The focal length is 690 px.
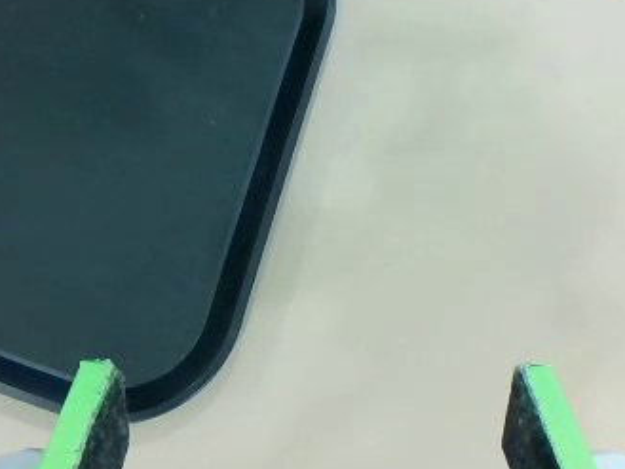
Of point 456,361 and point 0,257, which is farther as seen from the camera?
point 456,361

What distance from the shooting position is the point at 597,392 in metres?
0.355

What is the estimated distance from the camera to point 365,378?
1.068 ft

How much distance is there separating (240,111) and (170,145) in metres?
0.037

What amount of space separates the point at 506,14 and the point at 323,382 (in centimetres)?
22.4

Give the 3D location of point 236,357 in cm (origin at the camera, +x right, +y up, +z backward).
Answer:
(-3.5, -5.7, -31.3)

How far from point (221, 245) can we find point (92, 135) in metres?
0.078

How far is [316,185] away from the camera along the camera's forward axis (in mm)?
329

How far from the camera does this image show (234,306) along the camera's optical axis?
11.87 inches

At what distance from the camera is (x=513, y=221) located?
1.151 ft

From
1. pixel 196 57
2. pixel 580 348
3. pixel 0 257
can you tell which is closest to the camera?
pixel 0 257

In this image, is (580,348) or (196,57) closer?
(196,57)

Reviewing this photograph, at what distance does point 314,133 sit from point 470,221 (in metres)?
0.092

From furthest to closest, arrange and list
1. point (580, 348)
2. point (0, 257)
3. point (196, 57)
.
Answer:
point (580, 348) > point (196, 57) > point (0, 257)

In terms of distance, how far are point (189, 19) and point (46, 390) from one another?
18.6 centimetres

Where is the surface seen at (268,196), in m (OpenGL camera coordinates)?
(-0.020, 0.017, -0.309)

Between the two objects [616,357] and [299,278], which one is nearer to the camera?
[299,278]

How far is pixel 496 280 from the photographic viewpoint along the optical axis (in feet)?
1.134

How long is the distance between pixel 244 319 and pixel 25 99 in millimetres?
143

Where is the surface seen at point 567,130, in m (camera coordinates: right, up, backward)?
(0.143, 0.057, -0.364)

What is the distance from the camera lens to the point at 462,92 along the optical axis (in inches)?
13.82

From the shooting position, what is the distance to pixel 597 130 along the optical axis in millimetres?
369

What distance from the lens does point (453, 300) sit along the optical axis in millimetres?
339
